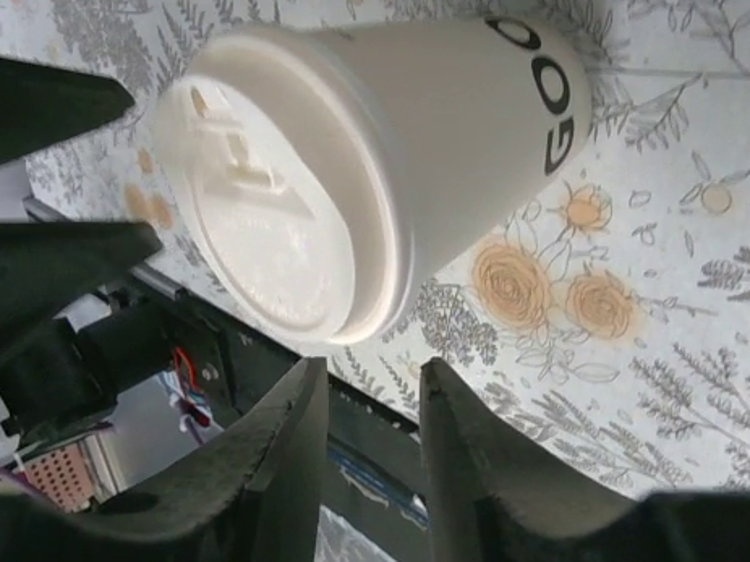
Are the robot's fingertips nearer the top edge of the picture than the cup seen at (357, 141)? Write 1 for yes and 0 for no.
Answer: 0.
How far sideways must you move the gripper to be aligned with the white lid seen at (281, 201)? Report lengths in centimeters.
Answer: Just about 2.3 cm left.
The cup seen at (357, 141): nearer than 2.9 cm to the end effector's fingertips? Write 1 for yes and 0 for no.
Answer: 0
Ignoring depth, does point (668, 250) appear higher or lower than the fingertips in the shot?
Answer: In the shot, point (668, 250) appears higher than the fingertips.
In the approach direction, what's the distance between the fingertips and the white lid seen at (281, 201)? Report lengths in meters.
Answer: 0.046 m from the fingertips.
